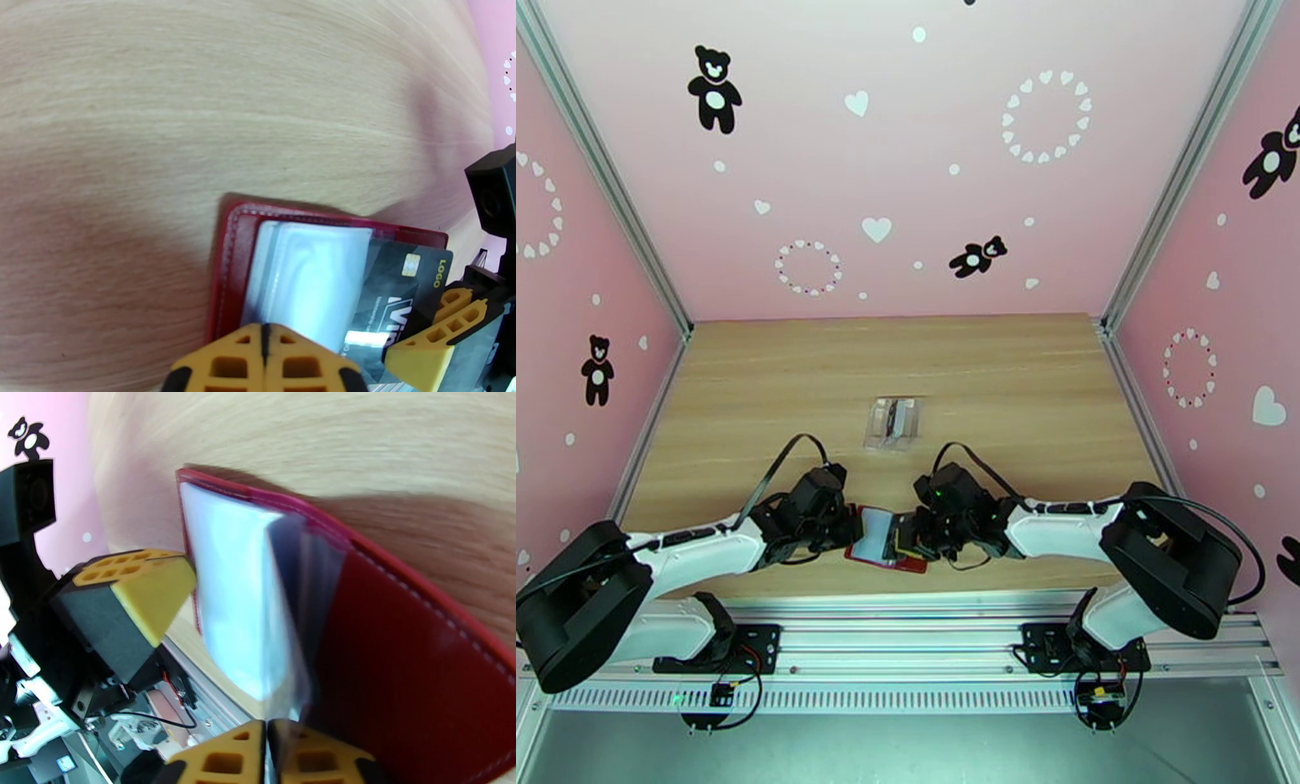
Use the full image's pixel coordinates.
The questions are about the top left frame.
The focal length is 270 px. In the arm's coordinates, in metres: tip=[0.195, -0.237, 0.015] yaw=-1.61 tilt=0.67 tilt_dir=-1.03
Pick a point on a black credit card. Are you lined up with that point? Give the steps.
Black credit card: at (397, 290)
Going straight down, the gripper lands at: (250, 322)
Offset right in the picture ≈ 0.067 m
Offset up in the picture ≈ 0.003 m
Picture right, in the arm's axes = (cos(yaw), sin(yaw)) = (cos(-1.61), sin(-1.61)) = (-0.039, -0.999)
Picture up, in the arm's axes = (-sin(yaw), cos(yaw)) = (0.999, -0.039)
Move = offset right × picture right + offset up × picture up = 0.067 × (-0.039, -0.999) + 0.003 × (0.999, -0.039) = (0.000, -0.067) m
New position = tip + move = (0.195, -0.237) + (0.000, -0.067) = (0.195, -0.304) m
Distance to move = √(0.000² + (-0.067)²) = 0.067 m
Lined up (within 0.02 m)? 0.067 ≥ 0.02, so no
